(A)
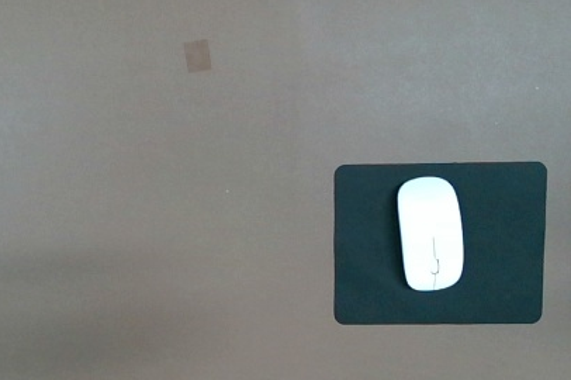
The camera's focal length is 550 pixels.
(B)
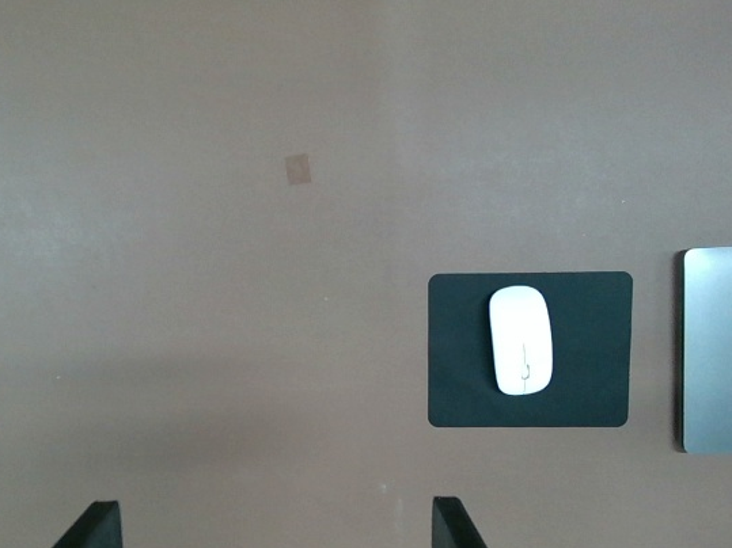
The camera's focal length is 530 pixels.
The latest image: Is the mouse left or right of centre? right
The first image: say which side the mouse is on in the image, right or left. right
